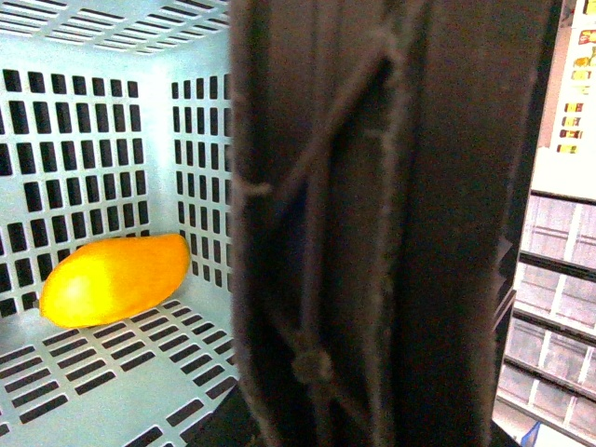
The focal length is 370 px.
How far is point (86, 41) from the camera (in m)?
0.246
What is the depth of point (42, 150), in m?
0.255
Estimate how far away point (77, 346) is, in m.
0.270
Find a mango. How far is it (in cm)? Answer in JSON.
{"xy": [112, 280], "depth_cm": 27.6}
